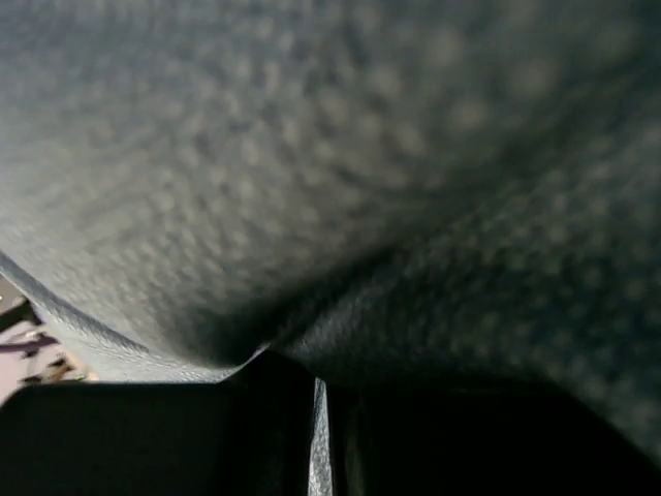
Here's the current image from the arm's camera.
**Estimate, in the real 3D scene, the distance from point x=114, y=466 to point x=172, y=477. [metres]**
0.005 m.

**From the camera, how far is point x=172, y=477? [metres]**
0.030 m.

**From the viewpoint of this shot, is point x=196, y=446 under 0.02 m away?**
No.

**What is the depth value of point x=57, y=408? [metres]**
0.033 m.

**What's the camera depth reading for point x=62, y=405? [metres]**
0.033 m.

